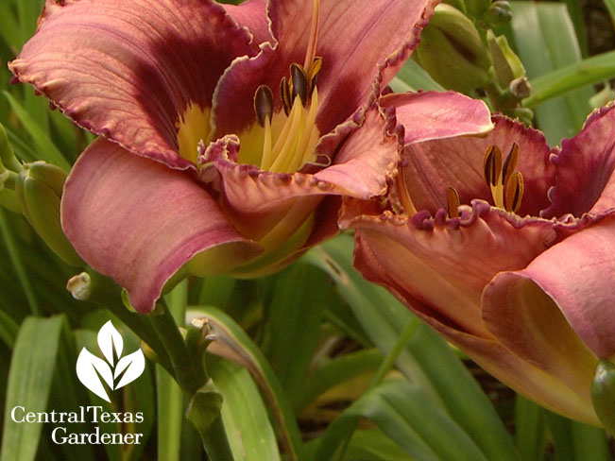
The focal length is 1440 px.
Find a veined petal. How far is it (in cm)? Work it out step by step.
Position in the image: (459, 286)
Edge pixels: (348, 201), (595, 418)
Size in pixels = √((595 - 348)² + (418 - 201)²) = 329 px
Physical size ≈ 9.0 cm
Depth = focal length · physical size / size in pixels = 1440 · 9.0 / 329 = 39.4 cm
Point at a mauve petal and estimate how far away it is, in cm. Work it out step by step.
Position in the image: (132, 59)
Edge pixels: (9, 64), (255, 51)
Size in pixels = √((255 - 9)² + (64 - 51)²) = 246 px
Physical size ≈ 7.1 cm
Depth = focal length · physical size / size in pixels = 1440 · 7.1 / 246 = 41.6 cm
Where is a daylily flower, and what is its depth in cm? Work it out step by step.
Position in the image: (232, 110)
Edge pixels: (70, 175), (436, 1)
Size in pixels = √((436 - 70)² + (175 - 1)²) = 405 px
Physical size ≈ 11.5 cm
Depth = focal length · physical size / size in pixels = 1440 · 11.5 / 405 = 40.9 cm
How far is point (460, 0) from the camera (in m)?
0.48
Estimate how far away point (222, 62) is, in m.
0.44
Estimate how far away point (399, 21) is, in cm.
41.8
